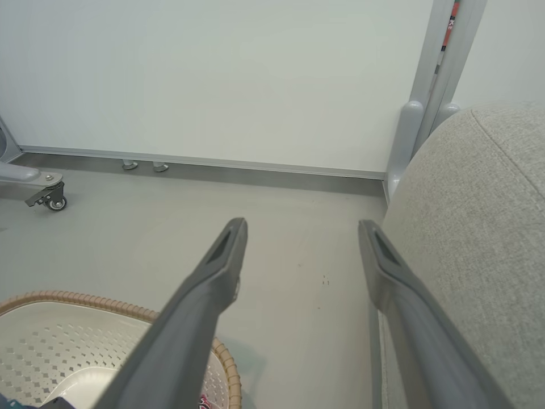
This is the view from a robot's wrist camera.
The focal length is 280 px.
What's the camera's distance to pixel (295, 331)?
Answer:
39.9 cm from the camera.
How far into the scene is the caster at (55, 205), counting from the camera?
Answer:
The depth is 62.0 cm.
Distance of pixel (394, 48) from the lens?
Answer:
Looks like 43.3 cm.
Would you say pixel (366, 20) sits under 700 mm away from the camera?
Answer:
Yes.
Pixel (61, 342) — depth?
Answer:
It's about 32.4 cm away.
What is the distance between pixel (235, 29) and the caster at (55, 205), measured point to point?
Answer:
The distance is about 52.5 cm.
